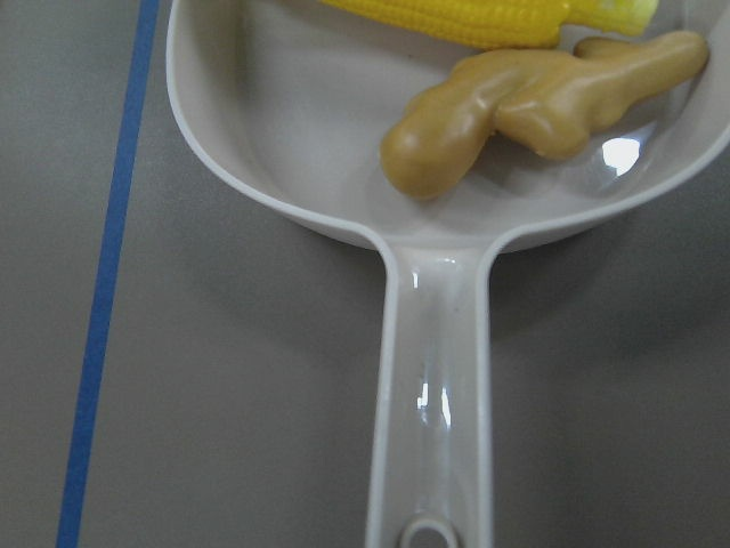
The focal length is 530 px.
distant one of the spot at (507,343), the spot at (70,187): The spot at (70,187).
distant one of the spot at (686,354), the spot at (387,128): The spot at (387,128).
range the spot at (686,354) to the spot at (387,128): 6.1 in.
the spot at (70,187) distance from the spot at (597,204): 9.5 in.
the spot at (241,251) depth: 9.4 in.
the spot at (597,204) distance from viewpoint: 8.7 in.
the spot at (613,136) distance to camera: 8.9 in.
